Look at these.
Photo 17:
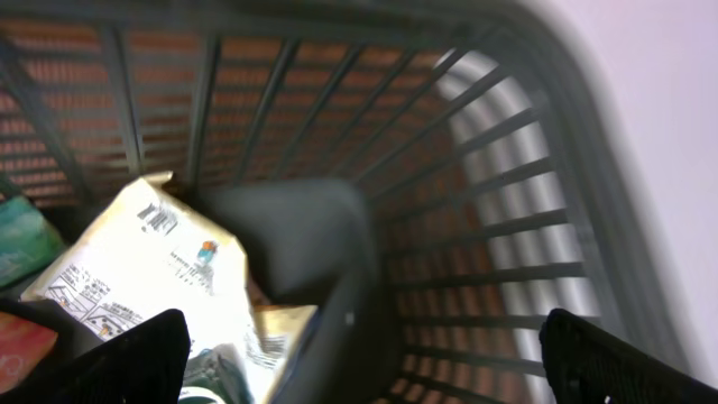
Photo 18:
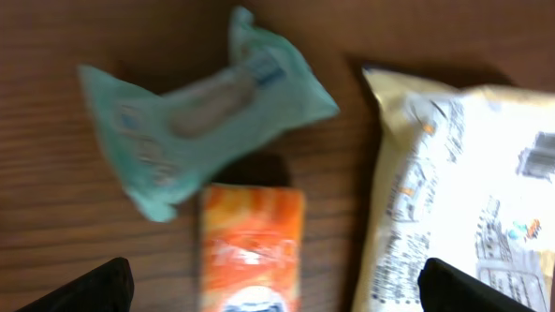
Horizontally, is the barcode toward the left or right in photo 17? Left
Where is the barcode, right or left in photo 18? Right
